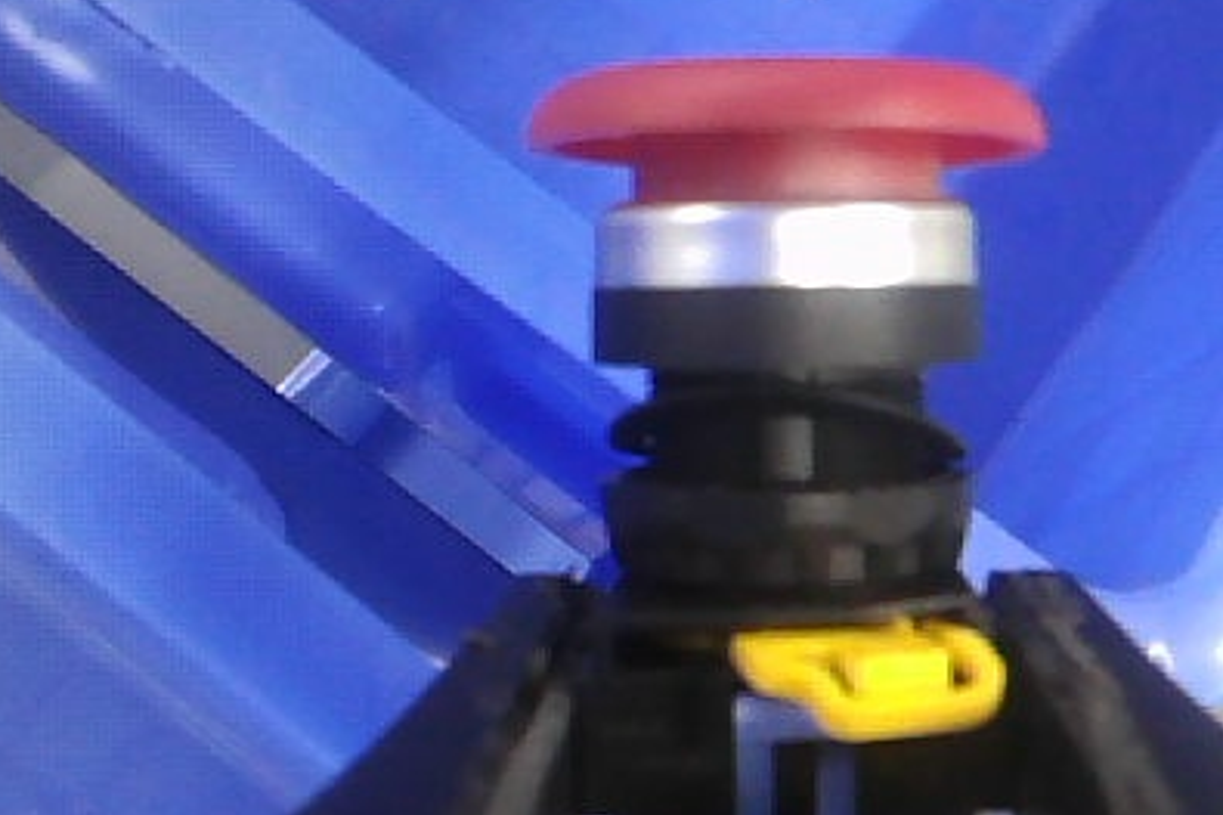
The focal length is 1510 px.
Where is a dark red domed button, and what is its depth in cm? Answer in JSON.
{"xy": [707, 128], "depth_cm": 10.4}
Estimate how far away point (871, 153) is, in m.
0.108
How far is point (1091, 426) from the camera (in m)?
0.305
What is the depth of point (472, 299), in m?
0.193
